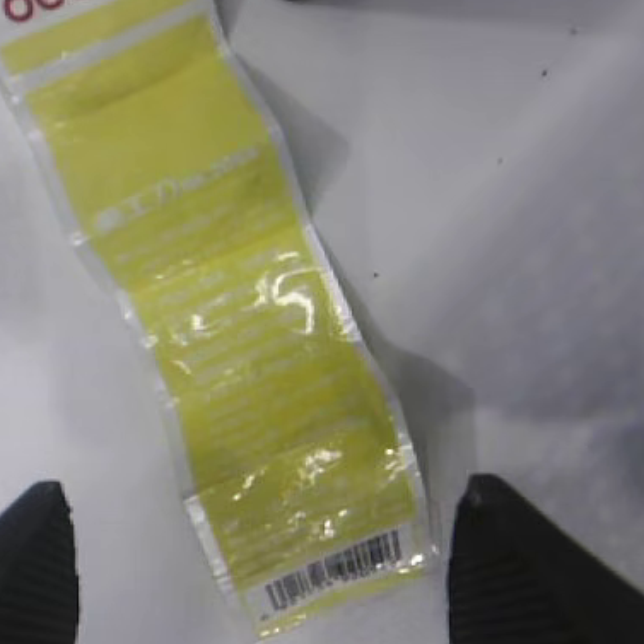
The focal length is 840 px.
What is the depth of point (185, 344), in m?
0.150
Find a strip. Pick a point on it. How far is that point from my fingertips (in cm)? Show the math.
Where the fingertips would meet: at (259, 504), depth ≈ 12.1 cm
Strip: at (233, 328), depth ≈ 14.9 cm
Ahead = object depth - fingertip depth = 14.9 - 12.1 = 2.8 cm
Right of the fingertips ≈ -0.5 cm
Down from the fingertips ≈ -2.5 cm
Straight-line distance = √(ahead² + right² + down²) = √(2.8² + (-0.5)² + (-2.5)²) = 3.8 cm
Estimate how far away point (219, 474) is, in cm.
14.7
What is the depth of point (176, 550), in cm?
15.7
